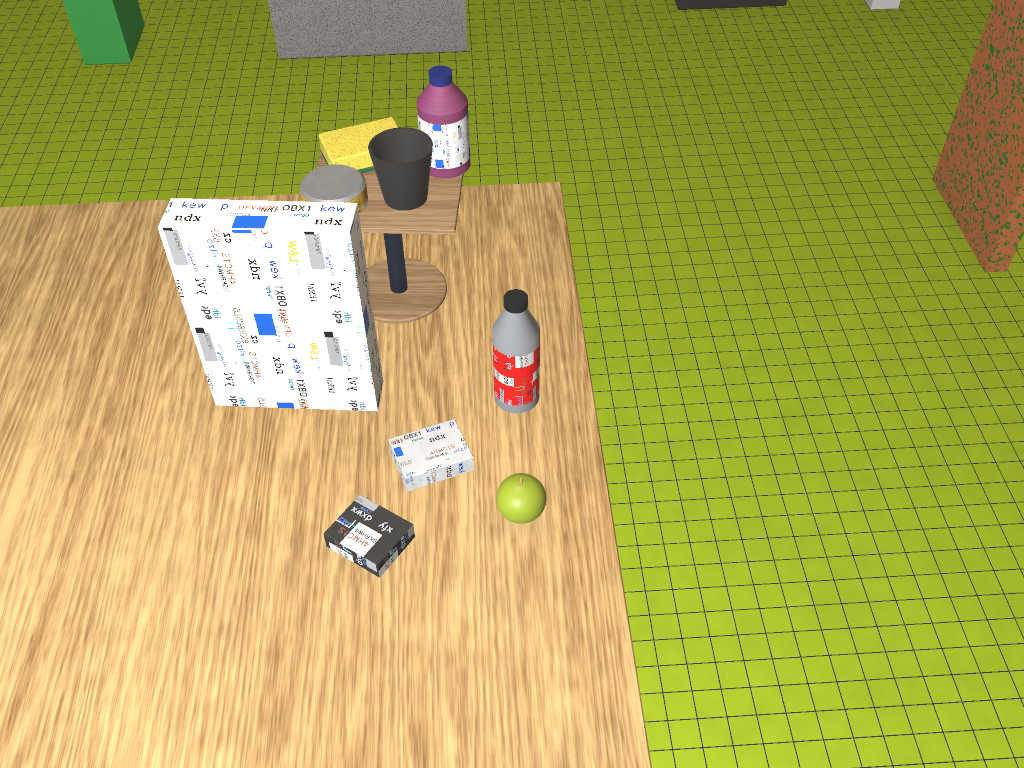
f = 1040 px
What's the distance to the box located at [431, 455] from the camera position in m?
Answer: 1.30 m
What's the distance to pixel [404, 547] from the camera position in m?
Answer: 1.23 m
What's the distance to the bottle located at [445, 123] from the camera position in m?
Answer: 1.34 m
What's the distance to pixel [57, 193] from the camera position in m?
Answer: 2.75 m
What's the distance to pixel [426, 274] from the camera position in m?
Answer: 1.56 m
